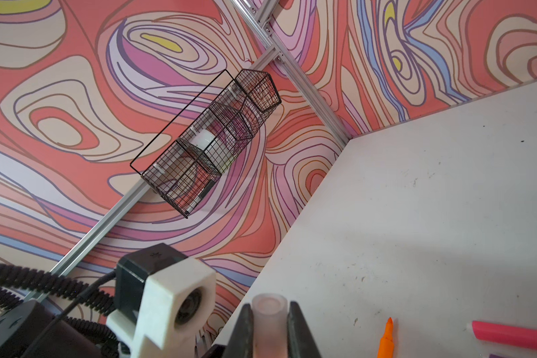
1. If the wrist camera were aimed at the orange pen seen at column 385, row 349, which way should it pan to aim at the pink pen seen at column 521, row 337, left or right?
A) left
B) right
B)
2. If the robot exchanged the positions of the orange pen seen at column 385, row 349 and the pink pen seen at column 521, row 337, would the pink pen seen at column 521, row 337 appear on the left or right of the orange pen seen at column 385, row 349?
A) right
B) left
B)
